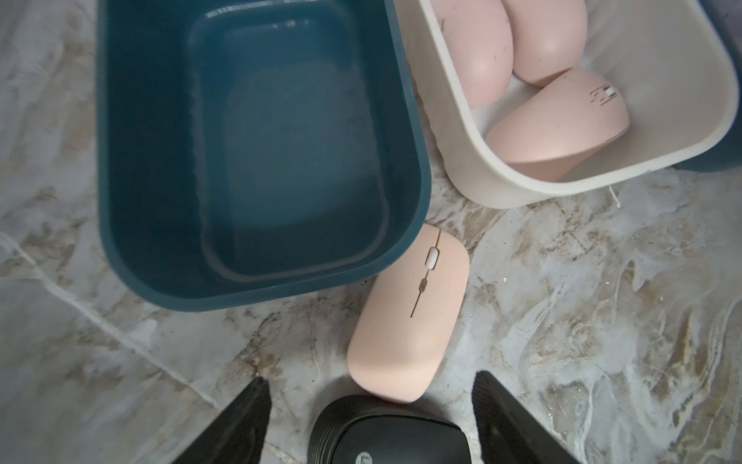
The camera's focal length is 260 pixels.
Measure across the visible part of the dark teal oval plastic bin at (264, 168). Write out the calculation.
True span ≈ 16.4 cm
Edges: (99, 156), (426, 151)
Span in pixels = √((426 − 99)² + (156 − 151)²) = 327 px
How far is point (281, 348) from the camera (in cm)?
17.5
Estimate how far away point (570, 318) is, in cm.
18.3
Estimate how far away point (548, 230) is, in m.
0.19
